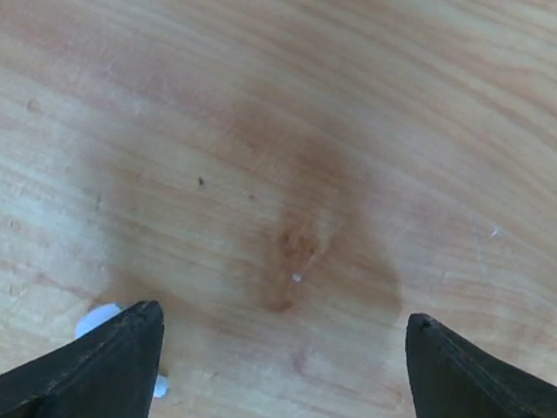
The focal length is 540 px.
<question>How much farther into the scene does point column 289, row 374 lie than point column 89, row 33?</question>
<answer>2.6 cm</answer>
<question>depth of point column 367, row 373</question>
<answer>16.1 cm</answer>
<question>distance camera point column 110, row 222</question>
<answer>14.3 cm</answer>
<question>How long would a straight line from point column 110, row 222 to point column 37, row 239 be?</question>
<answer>2.0 cm</answer>
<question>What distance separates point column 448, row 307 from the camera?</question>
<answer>15.9 cm</answer>
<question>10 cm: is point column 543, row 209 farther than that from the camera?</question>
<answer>yes</answer>
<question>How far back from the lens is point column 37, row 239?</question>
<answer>14.2 cm</answer>
